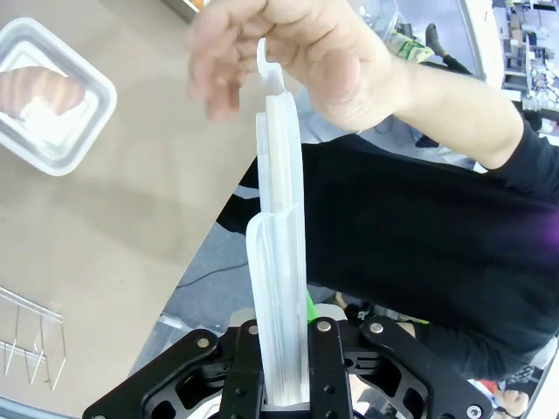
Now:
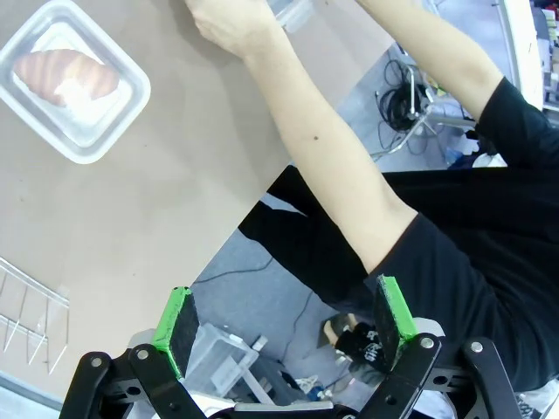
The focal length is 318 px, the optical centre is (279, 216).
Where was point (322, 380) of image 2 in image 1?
hidden
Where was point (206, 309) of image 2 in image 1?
[196, 311]
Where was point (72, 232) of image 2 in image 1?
[56, 246]
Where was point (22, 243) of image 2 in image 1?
[8, 263]
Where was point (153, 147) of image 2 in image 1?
[124, 153]
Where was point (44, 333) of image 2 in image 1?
[42, 351]
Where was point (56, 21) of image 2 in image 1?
[18, 40]
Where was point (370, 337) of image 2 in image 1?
[361, 317]
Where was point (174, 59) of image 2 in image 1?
[136, 65]
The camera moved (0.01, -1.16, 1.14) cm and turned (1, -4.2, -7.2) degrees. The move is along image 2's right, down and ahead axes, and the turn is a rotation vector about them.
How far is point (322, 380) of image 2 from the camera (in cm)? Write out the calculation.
In image 1: hidden, so can't triangulate
Depth by eye ~ 258.7 cm
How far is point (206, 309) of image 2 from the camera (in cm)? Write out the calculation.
In image 1: (196, 311)
Lens distortion: too large to triangulate
Depth by eye ~ 166.5 cm
